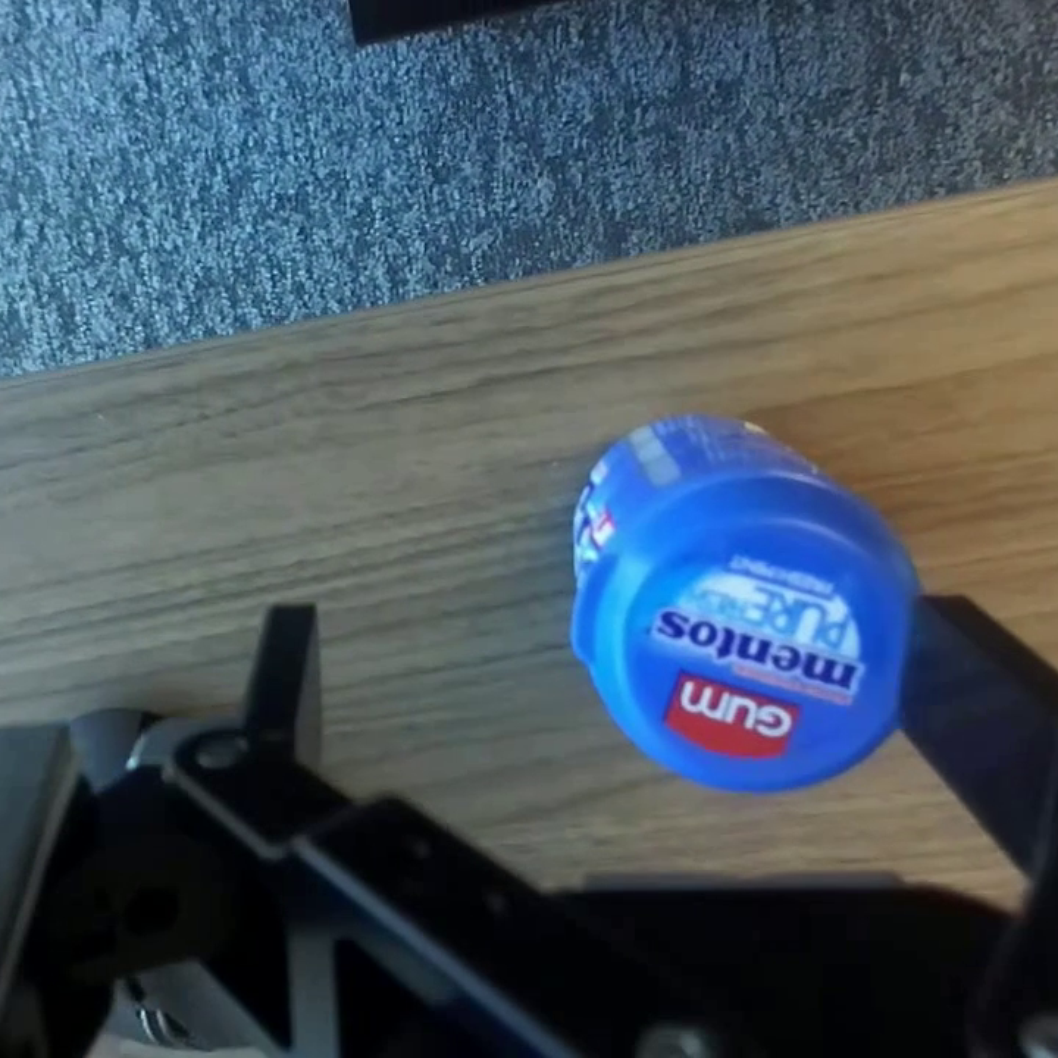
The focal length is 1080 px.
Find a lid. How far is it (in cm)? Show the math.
Location: (747, 597)
Endpoints: (717, 787), (764, 476)
Apparent size = √((764 − 717)² + (787 − 476)²) = 315 px
Actual size ≈ 5.2 cm
Distance = focal length × actual size ÷ apparent size = 1080 × 5.2 ÷ 315 = 17.8 cm
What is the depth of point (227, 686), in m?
0.30
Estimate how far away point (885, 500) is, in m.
0.26
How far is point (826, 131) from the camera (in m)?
0.92
